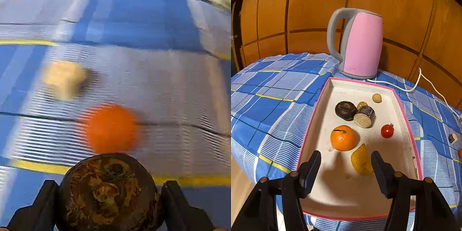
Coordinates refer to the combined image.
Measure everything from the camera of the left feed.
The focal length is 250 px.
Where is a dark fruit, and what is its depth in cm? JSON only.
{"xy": [110, 203], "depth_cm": 9.7}
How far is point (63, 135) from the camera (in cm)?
19.7
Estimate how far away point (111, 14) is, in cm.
30.9
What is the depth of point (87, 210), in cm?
9.6
